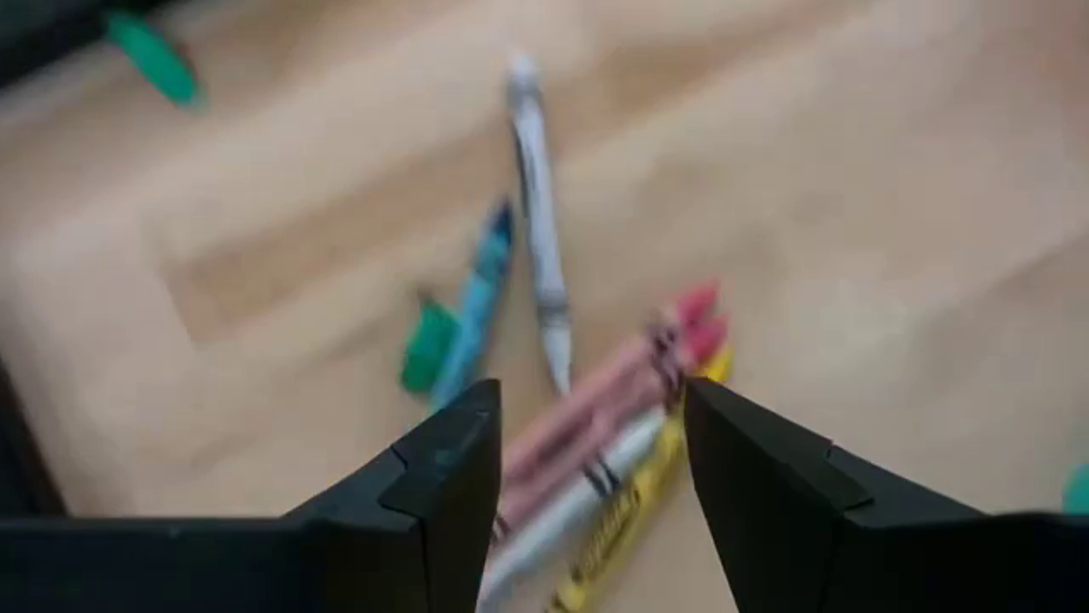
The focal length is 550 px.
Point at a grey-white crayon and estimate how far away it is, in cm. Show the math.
Pixel: (523, 91)
Edge pixels: (519, 57), (564, 392)
Span in pixels = sqrt((564 - 519)^2 + (392 - 57)^2) = 338 px
True span: about 9.7 cm
Depth = focal length * true span / span in pixels = 550 * 9.7 / 338 = 15.8 cm
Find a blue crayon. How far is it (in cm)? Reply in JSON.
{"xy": [482, 290], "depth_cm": 14.8}
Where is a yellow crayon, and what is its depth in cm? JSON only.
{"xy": [625, 516], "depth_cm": 14.5}
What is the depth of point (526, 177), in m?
0.153
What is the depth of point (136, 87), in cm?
16.0
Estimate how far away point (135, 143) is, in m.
0.159
